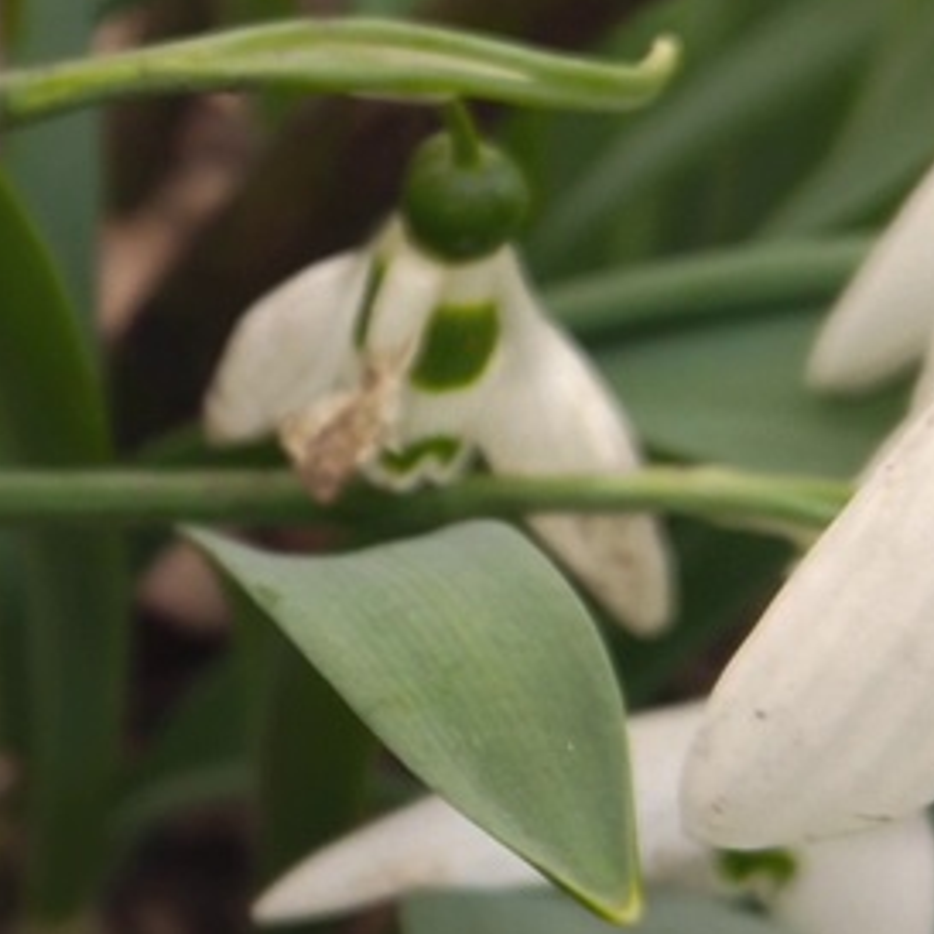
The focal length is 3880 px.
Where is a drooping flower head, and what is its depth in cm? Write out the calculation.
Position in the image: (443, 374)
Edge pixels: (309, 268), (672, 593)
Span in pixels = √((672 − 309)² + (593 − 268)²) = 487 px
Actual span ≈ 2.0 cm
Distance = focal length × actual span / span in pixels = 3880 × 2.0 / 487 = 15.9 cm
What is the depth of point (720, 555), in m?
0.193
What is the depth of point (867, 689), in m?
0.136
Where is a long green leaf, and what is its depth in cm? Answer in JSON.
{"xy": [25, 569], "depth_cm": 19.5}
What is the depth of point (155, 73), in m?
0.154
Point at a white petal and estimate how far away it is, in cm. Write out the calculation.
Position in the image: (473, 850)
Edge pixels: (254, 904), (675, 788)
Span in pixels = √((675 − 254)² + (904 − 788)²) = 437 px
Actual span ≈ 1.8 cm
Distance = focal length × actual span / span in pixels = 3880 × 1.8 / 437 = 16.0 cm
